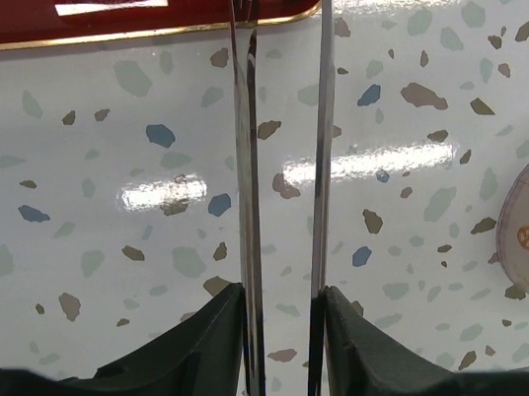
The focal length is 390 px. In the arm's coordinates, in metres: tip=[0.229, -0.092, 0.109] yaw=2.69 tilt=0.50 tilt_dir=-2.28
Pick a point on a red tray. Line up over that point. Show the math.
Red tray: pixel (23, 17)
Going straight down, the gripper lands at: (267, 211)
Error right in the picture ≈ -0.114 m
Error up in the picture ≈ 0.104 m
Picture right, in the arm's axes = (cos(yaw), sin(yaw)) = (cos(2.69), sin(2.69)) = (-0.900, 0.436)
Picture up, in the arm's axes = (-sin(yaw), cos(yaw)) = (-0.436, -0.900)
Move = error right × picture right + error up × picture up = -0.114 × (-0.900, 0.436) + 0.104 × (-0.436, -0.900) = (0.057, -0.143) m
New position = tip + move = (0.229, -0.092) + (0.057, -0.143) = (0.286, -0.235) m
Length of the move = √(0.057² + (-0.143)²) = 0.154 m
Already lined up (within 0.02 m)? 0.154 ≥ 0.02, so no
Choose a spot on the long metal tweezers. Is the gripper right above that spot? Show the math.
Long metal tweezers: pixel (244, 9)
Going straight down, the gripper lands at: (267, 211)
Error right in the picture ≈ -0.010 m
Error up in the picture ≈ 0.110 m
Picture right, in the arm's axes = (cos(yaw), sin(yaw)) = (cos(2.69), sin(2.69)) = (-0.900, 0.436)
Picture up, in the arm's axes = (-sin(yaw), cos(yaw)) = (-0.436, -0.900)
Move = error right × picture right + error up × picture up = -0.010 × (-0.900, 0.436) + 0.110 × (-0.436, -0.900) = (-0.039, -0.103) m
New position = tip + move = (0.229, -0.092) + (-0.039, -0.103) = (0.190, -0.195) m
Length of the move = √((-0.039)² + (-0.103)²) = 0.110 m
Lined up (within 0.02 m)? 0.110 ≥ 0.02, so no
